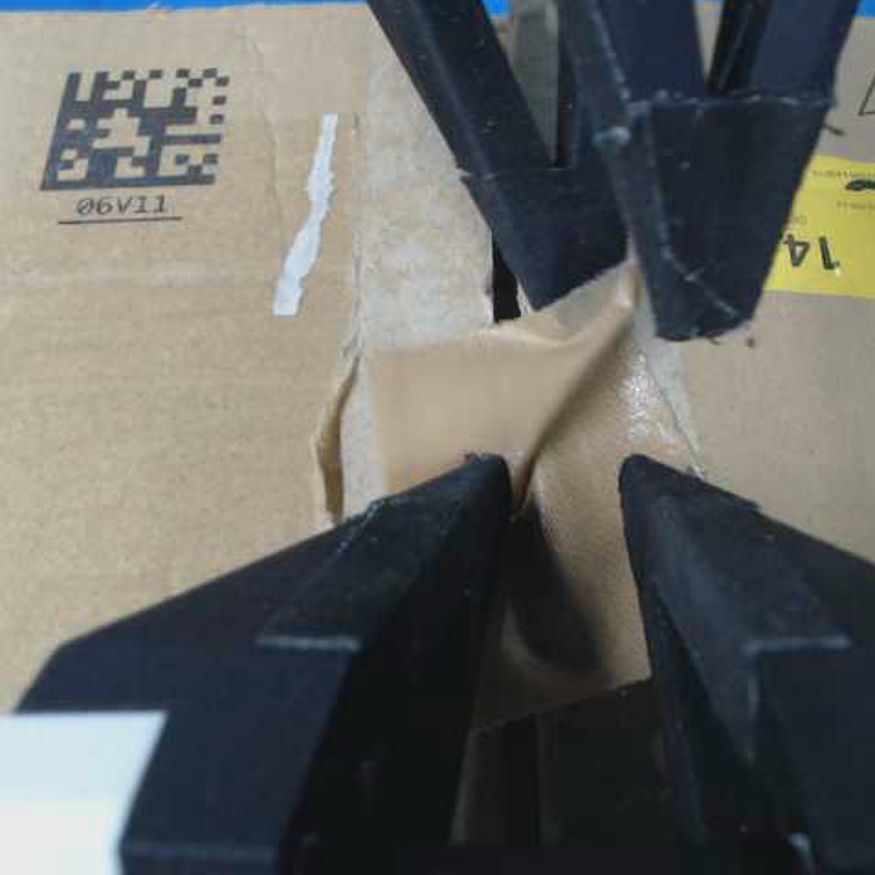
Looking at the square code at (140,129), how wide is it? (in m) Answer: 0.032 meters
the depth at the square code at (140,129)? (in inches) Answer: 8.5 inches
